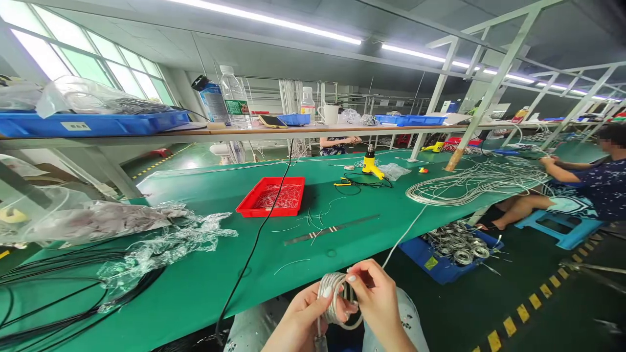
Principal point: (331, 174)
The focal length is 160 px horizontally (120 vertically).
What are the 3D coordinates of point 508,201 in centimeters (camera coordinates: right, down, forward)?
(232.9, 46.8, 207.3)

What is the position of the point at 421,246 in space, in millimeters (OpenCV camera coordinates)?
(647, 689, 1140)

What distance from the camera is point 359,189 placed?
0.93 meters

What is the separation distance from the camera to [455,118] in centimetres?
115.7

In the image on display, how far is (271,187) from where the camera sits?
2.942ft

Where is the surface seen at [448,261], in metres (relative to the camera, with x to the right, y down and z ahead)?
(0.738, 0.724, 0.996)

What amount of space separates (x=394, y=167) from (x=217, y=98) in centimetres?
119.5

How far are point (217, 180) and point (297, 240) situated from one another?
94.9 cm

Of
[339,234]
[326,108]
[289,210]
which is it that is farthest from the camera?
[326,108]

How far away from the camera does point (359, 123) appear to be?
799mm

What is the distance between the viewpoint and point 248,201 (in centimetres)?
70.3

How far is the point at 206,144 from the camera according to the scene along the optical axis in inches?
179.23

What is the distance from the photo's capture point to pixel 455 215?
27.58 inches

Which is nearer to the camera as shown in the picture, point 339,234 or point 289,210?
point 339,234

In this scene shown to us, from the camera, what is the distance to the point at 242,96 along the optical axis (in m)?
0.50

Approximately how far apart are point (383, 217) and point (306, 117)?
2.143 feet

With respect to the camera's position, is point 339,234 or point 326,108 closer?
point 339,234

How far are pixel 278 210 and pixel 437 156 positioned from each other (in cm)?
200.8

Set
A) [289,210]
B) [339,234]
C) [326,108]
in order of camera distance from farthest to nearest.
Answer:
[326,108] → [289,210] → [339,234]

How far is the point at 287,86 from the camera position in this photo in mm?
2096

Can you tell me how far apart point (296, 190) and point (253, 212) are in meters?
0.27

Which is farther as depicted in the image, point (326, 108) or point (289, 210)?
point (326, 108)

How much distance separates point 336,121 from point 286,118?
1.060ft
